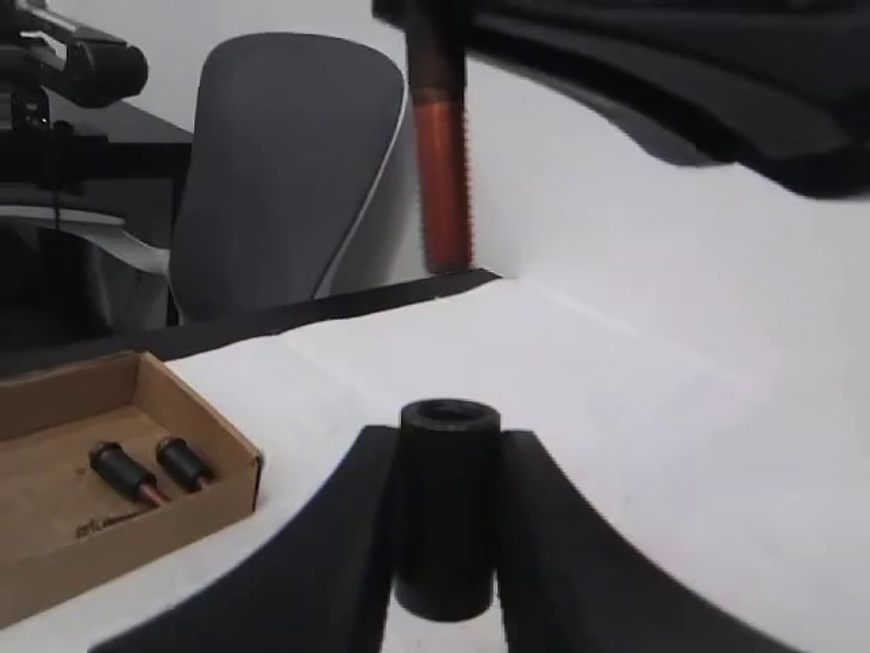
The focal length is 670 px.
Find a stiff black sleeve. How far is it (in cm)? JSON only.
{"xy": [447, 517], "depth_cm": 10.7}
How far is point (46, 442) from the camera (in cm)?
44.7
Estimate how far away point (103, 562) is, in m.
0.349
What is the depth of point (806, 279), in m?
0.693
